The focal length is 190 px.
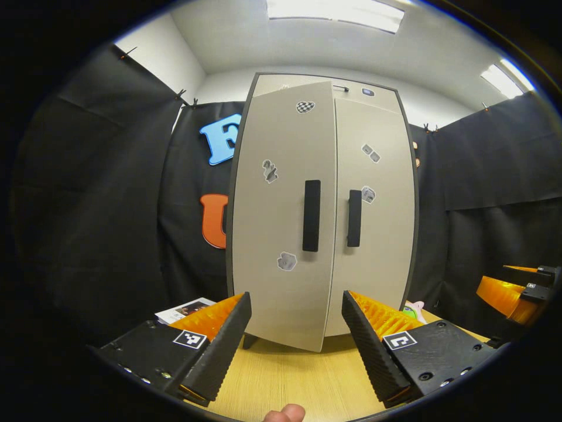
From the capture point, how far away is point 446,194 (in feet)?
3.115

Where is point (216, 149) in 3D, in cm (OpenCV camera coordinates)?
(-44.7, -46.5, 115.6)

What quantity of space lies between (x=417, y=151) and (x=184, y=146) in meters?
1.625

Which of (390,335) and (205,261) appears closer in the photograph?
(390,335)

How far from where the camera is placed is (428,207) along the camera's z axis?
3.182ft

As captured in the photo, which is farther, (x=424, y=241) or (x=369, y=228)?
(x=424, y=241)

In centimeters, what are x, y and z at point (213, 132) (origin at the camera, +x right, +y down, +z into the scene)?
(-49.3, -62.0, 116.0)

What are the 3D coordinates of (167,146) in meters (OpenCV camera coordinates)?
(-0.788, -0.494, 1.038)

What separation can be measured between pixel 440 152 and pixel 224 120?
1.687m

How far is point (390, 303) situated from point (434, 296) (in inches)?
43.15

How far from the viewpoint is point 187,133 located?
1130mm

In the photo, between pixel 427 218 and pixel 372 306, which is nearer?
pixel 372 306

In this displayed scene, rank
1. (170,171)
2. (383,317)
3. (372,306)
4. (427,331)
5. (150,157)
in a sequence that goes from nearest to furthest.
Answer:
(427,331) → (383,317) → (372,306) → (150,157) → (170,171)

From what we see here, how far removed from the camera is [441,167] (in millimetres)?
982

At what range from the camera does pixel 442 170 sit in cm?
99.2

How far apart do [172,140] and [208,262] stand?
38.30 inches

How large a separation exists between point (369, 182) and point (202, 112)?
1.399 metres

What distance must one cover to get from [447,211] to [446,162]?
0.437m

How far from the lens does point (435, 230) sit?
0.954 metres

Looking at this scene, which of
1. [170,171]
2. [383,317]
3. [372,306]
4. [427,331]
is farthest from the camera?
[170,171]

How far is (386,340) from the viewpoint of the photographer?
6.1 cm

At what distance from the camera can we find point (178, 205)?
1.049 metres

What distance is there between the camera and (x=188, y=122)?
114.5 centimetres
